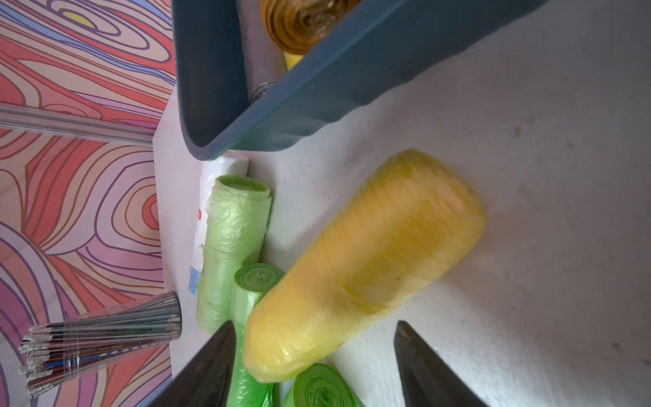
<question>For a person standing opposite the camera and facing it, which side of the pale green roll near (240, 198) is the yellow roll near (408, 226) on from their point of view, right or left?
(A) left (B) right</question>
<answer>(A)</answer>
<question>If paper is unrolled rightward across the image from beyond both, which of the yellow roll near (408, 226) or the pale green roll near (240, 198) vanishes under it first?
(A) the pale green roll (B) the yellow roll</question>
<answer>(A)</answer>
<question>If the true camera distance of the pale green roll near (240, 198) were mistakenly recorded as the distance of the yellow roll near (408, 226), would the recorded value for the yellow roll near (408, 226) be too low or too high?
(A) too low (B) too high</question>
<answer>(B)</answer>
